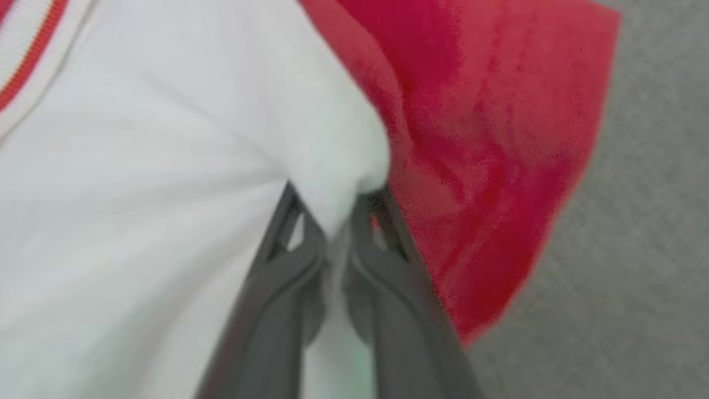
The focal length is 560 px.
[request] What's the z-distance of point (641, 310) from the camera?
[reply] 16.6 cm.
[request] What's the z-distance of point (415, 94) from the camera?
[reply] 14.1 cm.
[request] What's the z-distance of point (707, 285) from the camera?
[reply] 17.0 cm.
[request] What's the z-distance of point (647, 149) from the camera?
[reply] 16.5 cm.
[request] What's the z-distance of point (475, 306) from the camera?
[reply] 15.2 cm.
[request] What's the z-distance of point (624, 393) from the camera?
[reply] 16.6 cm.
